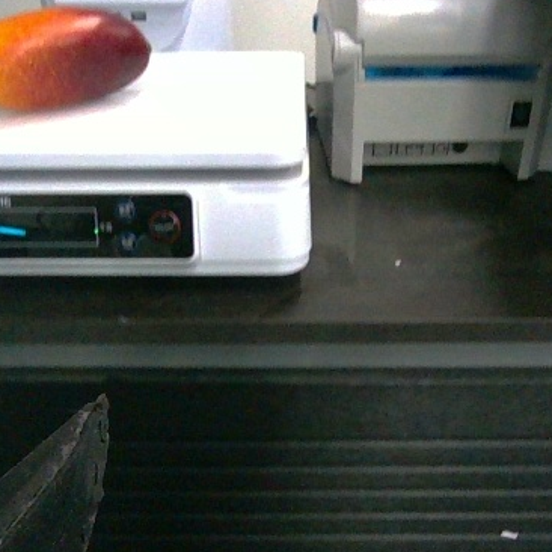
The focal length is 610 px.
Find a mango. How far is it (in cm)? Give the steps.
Position in the image: (49, 58)
Opposite edges: (37, 9), (59, 108)
Size in the image = sqrt((59 - 37)**2 + (108 - 9)**2) = 101 px
Physical size ~ 6.0 cm
Distance from the camera = focal length * physical size / size in the image = 610 * 6.0 / 101 = 36.2 cm
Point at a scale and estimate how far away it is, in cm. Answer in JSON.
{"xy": [172, 177], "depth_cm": 32.1}
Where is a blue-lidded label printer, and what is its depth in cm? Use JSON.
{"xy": [435, 41], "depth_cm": 45.1}
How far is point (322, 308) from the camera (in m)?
0.347
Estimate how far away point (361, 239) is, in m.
0.424
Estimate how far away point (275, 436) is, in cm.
37.0
